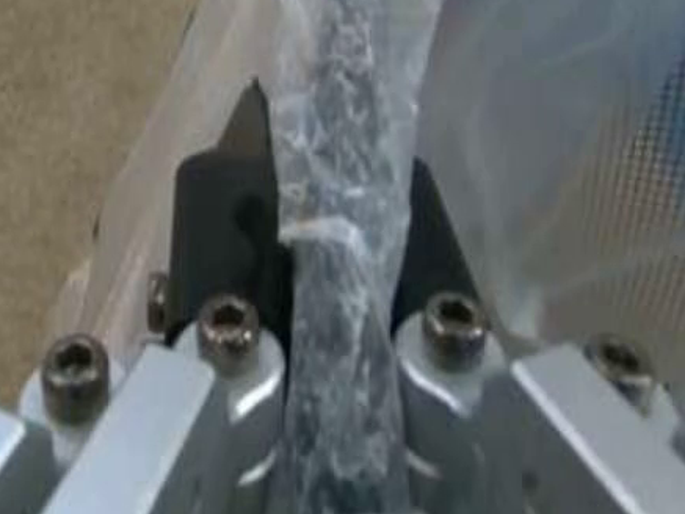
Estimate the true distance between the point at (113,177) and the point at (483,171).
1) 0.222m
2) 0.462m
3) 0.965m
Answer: 1
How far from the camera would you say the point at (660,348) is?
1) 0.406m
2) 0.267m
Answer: 2
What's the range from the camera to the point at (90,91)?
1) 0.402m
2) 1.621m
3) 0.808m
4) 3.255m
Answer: 1
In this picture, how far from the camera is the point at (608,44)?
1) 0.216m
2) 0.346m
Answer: 1
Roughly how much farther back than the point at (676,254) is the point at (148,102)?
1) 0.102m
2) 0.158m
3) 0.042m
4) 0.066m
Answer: 2
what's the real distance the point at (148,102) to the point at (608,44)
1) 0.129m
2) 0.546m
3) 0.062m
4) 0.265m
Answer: 4
